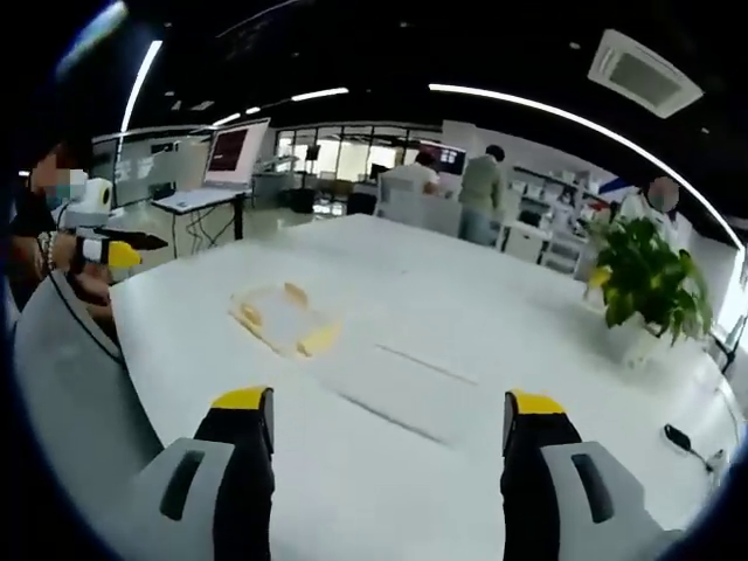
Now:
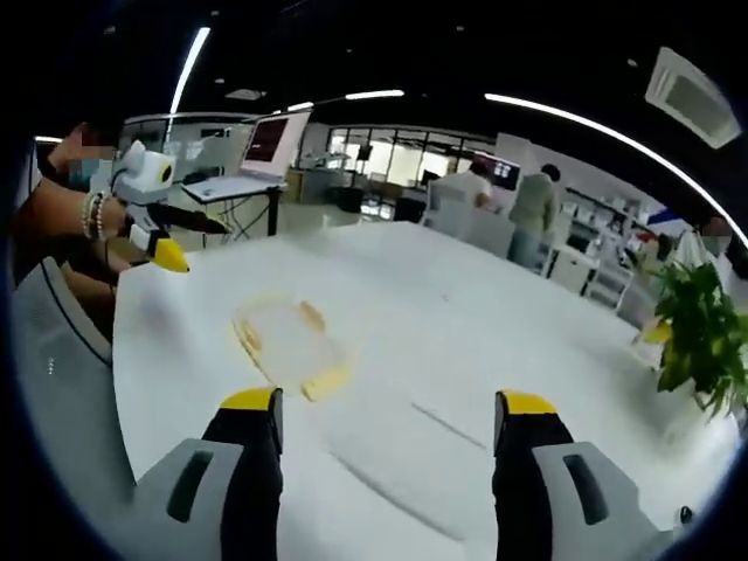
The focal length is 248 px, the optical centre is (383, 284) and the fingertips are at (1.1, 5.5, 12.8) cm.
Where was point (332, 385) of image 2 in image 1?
[325, 344]
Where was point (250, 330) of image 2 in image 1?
[250, 308]
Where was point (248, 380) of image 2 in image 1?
[253, 349]
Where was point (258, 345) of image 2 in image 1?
[258, 320]
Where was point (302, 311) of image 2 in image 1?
[287, 291]
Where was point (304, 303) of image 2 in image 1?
[287, 284]
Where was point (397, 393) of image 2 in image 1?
[377, 344]
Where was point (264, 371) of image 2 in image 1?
[265, 339]
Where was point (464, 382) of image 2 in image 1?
[433, 333]
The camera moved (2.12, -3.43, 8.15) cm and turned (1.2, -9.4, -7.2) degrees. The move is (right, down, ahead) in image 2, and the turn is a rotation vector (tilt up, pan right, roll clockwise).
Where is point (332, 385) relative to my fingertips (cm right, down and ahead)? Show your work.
In image 1: (325, 344)
Lens distortion: too large to triangulate
Depth by eye ≈ 26.0 cm
Right of the camera ≈ -5.7 cm
Down from the camera ≈ 11.5 cm
From the fingertips = (right, down, depth) - fingertips = (-5.7, 11.5, 26.0) - (1.1, 5.5, 12.8) = (-6.8, 6.0, 13.2) cm
Between the fingers? no
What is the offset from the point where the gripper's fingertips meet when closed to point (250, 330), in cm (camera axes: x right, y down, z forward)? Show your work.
In image 1: (250, 308)
Lens distortion: significant, but it mostly cancels in the depth
Without the rotation = (250, 308) rotated by (-1.2, 9.4, 7.2) degrees = (296, 298)
Shift in x = 296 - 250 = 46 px
Pixels from centre = 296 - 383 = -87 px
Depth = (focal length · move right - pixels from centre · move ahead) / shift = (248 · 2.12 - (-87) · 8.15) / 46 = (525.76 - (-709.05)) / 46 = 1234.81 / 46 = 26.8 cm
Right of the camera ≈ -16.2 cm
Down from the camera ≈ 5.6 cm
From the fingertips = (right, down, depth) - fingertips = (-16.2, 5.6, 26.8) - (1.1, 5.5, 12.8) = (-17.3, 0.1, 14.0) cm
Between the fingers? no
